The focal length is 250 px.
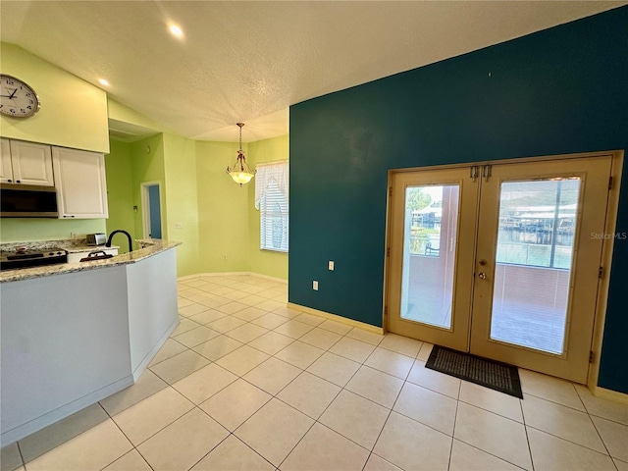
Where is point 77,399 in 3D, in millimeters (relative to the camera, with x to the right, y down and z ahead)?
(-1818, 1261, 1923)

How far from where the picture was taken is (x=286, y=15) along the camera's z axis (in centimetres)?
208

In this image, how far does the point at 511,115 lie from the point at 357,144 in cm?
157

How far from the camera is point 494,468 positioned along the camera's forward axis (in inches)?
60.1

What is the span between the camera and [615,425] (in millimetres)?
1853

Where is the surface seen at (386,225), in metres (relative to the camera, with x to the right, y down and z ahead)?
(0.89, -0.13, 3.10)

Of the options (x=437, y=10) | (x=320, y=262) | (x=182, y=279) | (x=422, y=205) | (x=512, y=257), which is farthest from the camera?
(x=182, y=279)

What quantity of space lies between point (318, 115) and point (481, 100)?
1.95m

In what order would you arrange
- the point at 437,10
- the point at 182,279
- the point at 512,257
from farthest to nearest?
the point at 182,279 > the point at 512,257 > the point at 437,10

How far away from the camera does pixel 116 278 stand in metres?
2.11

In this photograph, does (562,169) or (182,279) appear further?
(182,279)

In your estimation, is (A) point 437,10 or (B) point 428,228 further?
(B) point 428,228

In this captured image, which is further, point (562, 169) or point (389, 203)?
point (389, 203)

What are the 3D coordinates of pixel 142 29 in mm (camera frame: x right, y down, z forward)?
(-1582, -1899, 2316)

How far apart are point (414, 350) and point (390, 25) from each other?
324cm

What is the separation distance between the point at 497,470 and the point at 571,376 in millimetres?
1526

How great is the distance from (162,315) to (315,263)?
2043 mm

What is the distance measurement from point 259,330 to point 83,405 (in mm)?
1733

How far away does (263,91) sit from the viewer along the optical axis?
3.34m

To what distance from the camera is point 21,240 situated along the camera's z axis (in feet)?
11.1

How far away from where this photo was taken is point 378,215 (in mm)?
3145

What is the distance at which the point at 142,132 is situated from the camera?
16.3 feet

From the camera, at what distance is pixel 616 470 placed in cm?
152
